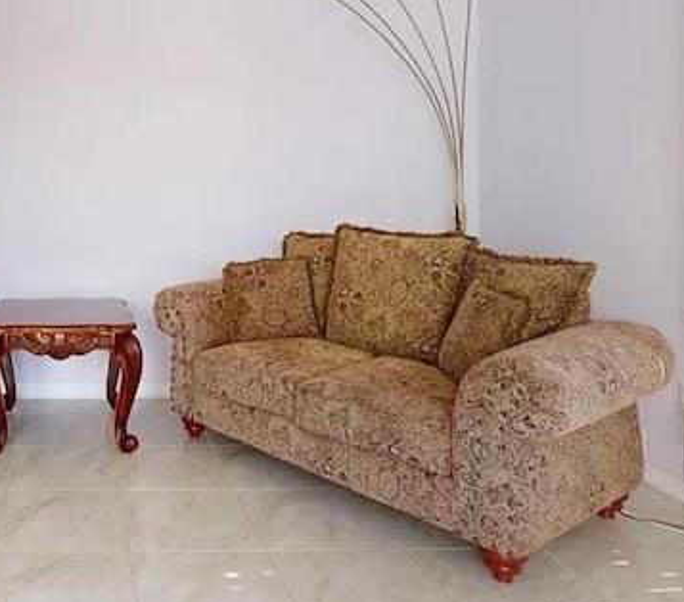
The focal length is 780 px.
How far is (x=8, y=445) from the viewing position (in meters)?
3.21

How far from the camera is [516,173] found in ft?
12.1

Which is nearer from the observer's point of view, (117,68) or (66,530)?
(66,530)

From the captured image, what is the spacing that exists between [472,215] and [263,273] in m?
1.30

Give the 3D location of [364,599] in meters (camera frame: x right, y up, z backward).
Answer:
(0.06, -0.78, -2.12)

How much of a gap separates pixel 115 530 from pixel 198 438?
916 mm

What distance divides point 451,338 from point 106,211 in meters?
2.02

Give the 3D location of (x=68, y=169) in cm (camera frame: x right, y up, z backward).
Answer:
(-140, 67, -383)

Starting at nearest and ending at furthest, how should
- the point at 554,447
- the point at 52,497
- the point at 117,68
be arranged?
the point at 554,447 → the point at 52,497 → the point at 117,68

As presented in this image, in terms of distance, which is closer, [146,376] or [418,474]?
[418,474]

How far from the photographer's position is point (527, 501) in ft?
7.13

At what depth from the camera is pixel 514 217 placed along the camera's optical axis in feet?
12.2

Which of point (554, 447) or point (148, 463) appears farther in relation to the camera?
point (148, 463)

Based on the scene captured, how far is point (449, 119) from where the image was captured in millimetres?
4002

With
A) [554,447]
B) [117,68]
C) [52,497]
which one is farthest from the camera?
[117,68]

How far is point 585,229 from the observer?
3.24 meters

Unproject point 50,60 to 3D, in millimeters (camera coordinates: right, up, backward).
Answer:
(-1476, 1218, -3768)

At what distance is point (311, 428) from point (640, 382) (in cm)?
105

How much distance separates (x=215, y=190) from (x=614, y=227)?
1925 millimetres

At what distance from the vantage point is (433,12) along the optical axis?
3948 mm

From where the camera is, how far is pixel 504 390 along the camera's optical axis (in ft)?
6.83

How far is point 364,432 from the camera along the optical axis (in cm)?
249

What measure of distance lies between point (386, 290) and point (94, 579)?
151 centimetres
